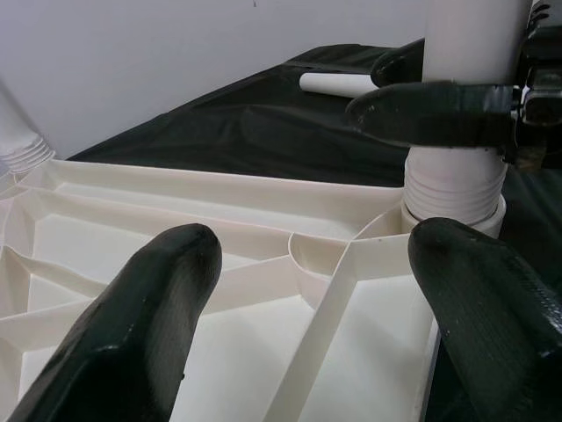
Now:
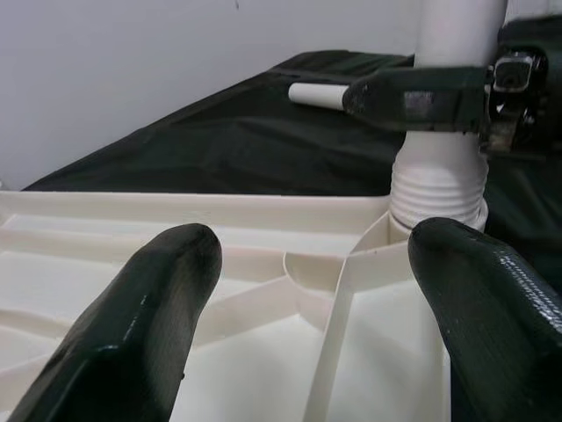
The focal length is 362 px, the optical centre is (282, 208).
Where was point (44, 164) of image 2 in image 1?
[73, 142]
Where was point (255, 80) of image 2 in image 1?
[269, 71]
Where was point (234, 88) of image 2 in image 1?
[249, 77]
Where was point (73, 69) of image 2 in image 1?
[102, 54]
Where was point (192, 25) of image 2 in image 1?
[212, 17]
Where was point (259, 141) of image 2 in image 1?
[271, 125]
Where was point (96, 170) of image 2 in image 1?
[120, 148]
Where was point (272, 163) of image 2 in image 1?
[282, 143]
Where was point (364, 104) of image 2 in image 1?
moved
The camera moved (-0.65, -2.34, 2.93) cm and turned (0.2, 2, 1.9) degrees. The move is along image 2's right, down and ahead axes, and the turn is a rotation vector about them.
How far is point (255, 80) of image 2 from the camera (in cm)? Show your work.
Match in image 1: (269, 71)
Lens distortion: small
Without the rotation = (269, 71) rotated by (-0.2, -2, -1.9) degrees = (252, 73)
Shift in y = 73 − 80 = -7 px, too small to triangulate
Depth by eye ≈ 57.6 cm
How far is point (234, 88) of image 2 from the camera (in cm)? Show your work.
Match in image 1: (249, 77)
Lens distortion: small
Without the rotation = (249, 77) rotated by (-0.2, -2, -1.9) degrees = (232, 79)
Shift in y = 79 − 88 = -9 px, too small to triangulate
Depth by eye ≈ 56.3 cm
